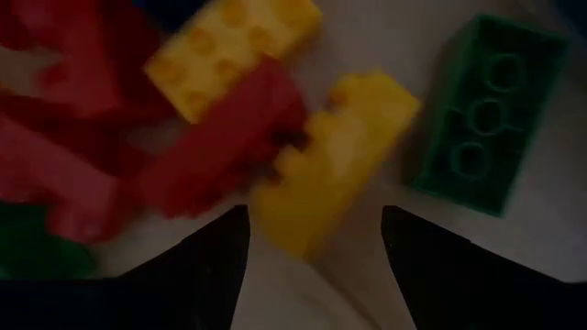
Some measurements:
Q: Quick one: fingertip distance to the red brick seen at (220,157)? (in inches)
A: 1.7 in from the fingertips.
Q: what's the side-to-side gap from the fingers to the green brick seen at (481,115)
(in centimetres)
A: About 5.8 cm to the right, I think.
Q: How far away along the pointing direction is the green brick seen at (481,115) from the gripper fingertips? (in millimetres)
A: 12 mm more.
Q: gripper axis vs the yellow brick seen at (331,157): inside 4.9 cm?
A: yes
